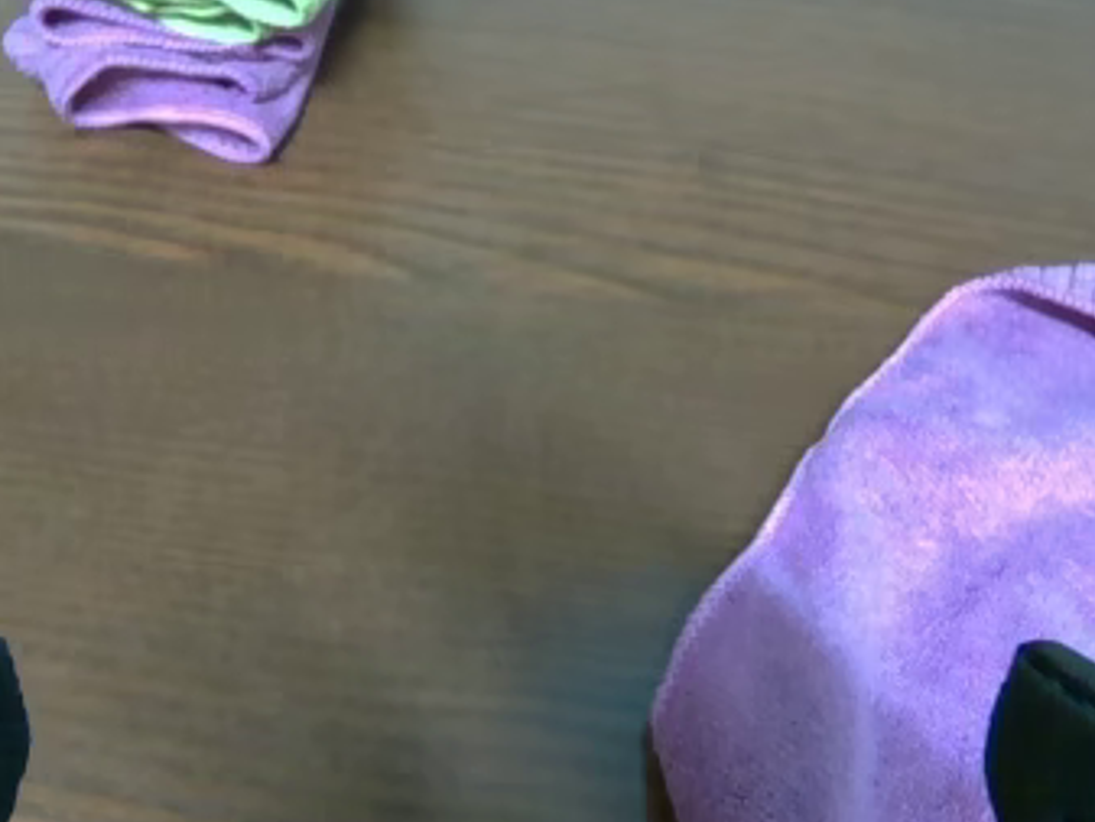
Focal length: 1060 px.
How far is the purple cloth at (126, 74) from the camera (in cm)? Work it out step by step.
True span ≈ 9.7 cm
Edges: (19, 69), (311, 84)
Span in pixels = √((311 − 19)² + (84 − 69)²) = 292 px
Depth = focal length × true span ÷ span in pixels = 1060 × 9.7 ÷ 292 = 35.2 cm
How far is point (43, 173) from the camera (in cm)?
34.2
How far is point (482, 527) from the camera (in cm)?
26.0
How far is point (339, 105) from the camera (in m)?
0.38
